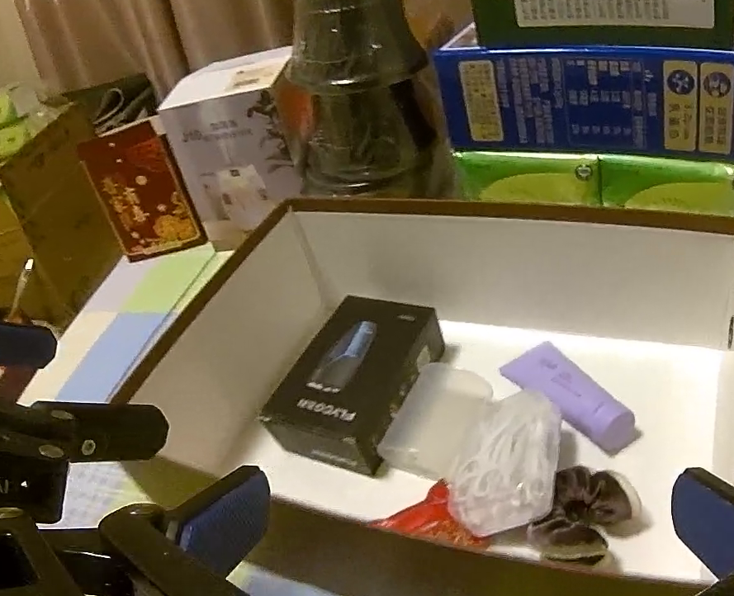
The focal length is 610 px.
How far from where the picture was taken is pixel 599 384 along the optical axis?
41.0 centimetres

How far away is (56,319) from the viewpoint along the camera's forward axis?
1.261 meters

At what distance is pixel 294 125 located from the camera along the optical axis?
0.580 m

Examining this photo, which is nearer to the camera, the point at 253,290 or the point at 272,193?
the point at 253,290

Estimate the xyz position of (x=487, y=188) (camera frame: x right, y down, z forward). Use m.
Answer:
(0.105, -0.098, 0.536)

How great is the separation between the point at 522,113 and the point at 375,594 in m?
0.379

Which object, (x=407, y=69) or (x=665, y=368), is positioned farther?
(x=407, y=69)

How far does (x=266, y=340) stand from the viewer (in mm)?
484

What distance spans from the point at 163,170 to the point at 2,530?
2.021 feet

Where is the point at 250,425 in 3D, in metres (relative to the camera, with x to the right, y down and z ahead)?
(-0.092, 0.098, 0.469)

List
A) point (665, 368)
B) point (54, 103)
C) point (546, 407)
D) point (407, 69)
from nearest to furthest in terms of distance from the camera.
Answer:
point (546, 407) < point (665, 368) < point (407, 69) < point (54, 103)

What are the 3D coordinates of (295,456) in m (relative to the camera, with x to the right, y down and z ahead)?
(-0.053, 0.113, 0.435)

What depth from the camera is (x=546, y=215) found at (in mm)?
396

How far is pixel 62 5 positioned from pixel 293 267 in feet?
5.742

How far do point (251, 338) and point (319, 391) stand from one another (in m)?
0.084

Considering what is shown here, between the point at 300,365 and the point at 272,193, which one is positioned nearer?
the point at 300,365

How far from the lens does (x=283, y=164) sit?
0.595 metres

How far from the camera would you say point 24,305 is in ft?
3.942

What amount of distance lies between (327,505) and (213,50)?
1.513m

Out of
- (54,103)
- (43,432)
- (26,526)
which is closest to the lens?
(26,526)

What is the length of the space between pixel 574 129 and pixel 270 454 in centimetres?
34.8

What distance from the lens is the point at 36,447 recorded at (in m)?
0.147

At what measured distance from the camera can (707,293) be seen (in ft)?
1.219
